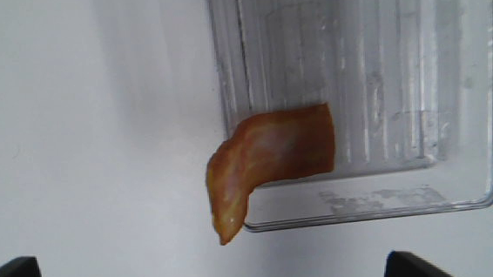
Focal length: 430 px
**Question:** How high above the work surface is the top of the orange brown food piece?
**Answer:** Its top is 8.2 centimetres up.

